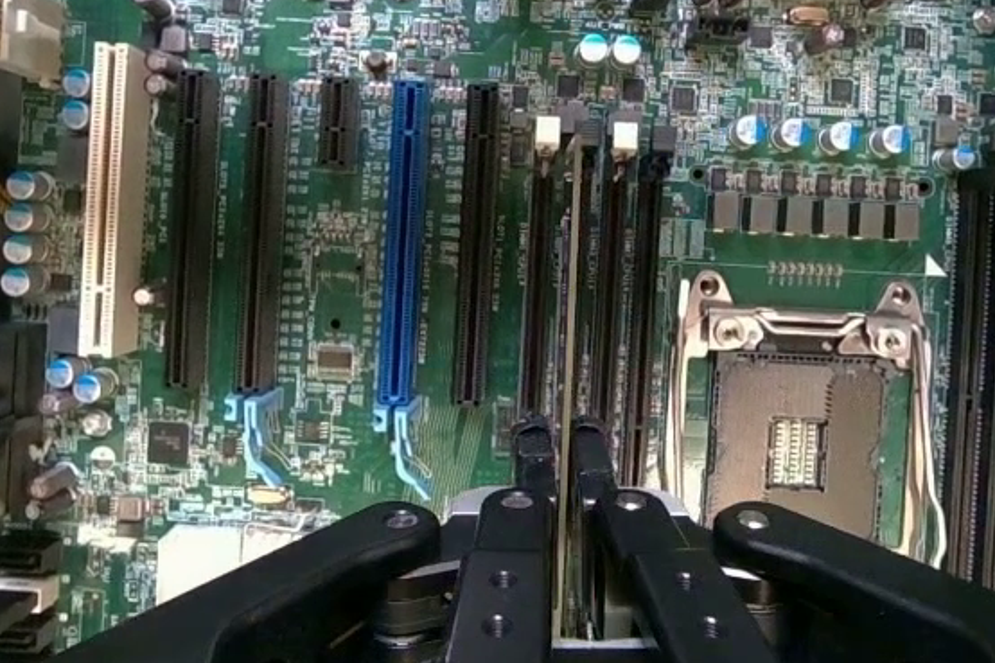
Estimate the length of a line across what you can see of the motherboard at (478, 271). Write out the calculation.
Physical size ~ 27.0 cm
Opposite edges: (6, 287), (954, 256)
Apparent size = sqrt((954 - 6)**2 + (287 - 256)**2) = 949 px
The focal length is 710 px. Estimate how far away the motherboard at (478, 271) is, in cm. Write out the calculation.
Depth = focal length * physical size / apparent size = 710 * 27.0 / 949 = 20.2 cm
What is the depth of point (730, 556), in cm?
10.0
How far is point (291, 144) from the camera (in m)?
0.204
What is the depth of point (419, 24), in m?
0.204
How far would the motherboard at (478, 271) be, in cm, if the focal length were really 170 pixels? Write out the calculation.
Depth = focal length * physical size / apparent size = 170 * 27.0 / 949 = 4.8 cm
